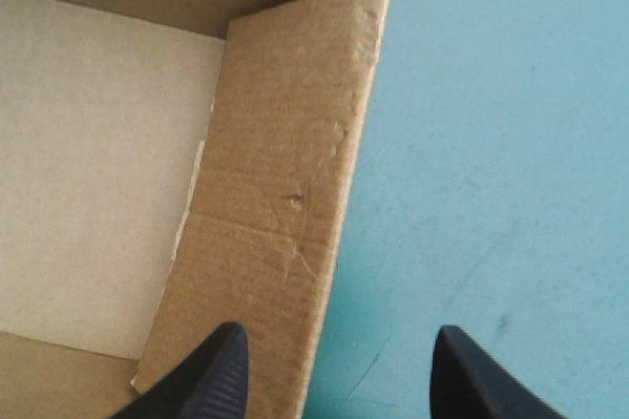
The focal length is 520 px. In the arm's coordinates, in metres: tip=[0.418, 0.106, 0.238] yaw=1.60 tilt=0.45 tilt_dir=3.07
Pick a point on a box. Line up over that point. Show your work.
Box: pixel (169, 212)
Where the gripper would land: (321, 309)
Offset right in the image: about -0.081 m
Offset up in the image: about 0.049 m
Image right, in the arm's axes = (cos(yaw), sin(yaw)) = (cos(1.60), sin(1.60)) = (-0.029, 1.000)
Image up, in the arm's axes = (-sin(yaw), cos(yaw)) = (-1.000, -0.029)
Move = offset right * image right + offset up * image up = -0.081 * (-0.029, 1.000) + 0.049 * (-1.000, -0.029) = (-0.047, -0.082) m
New position = tip + move = (0.418, 0.106) + (-0.047, -0.082) = (0.371, 0.024) m
Distance to move = sqrt((-0.047)^2 + (-0.082)^2) = 0.095 m
Lined up before the move (within 0.02 m)? 0.095 >= 0.02, so no
